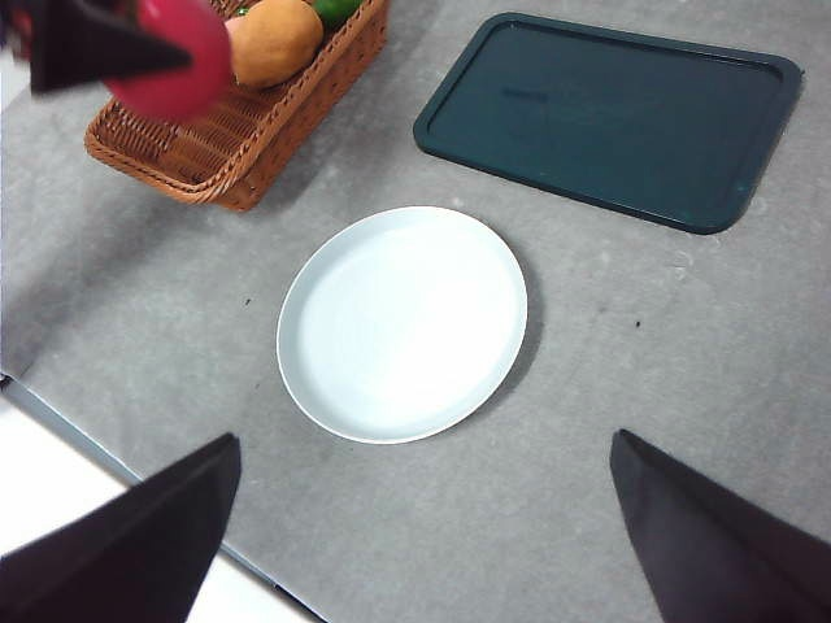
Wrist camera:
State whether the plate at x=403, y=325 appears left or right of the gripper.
left
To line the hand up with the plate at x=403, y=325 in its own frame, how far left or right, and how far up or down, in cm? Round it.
left: 2 and down: 9
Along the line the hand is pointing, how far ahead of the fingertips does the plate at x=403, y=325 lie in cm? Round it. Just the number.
29
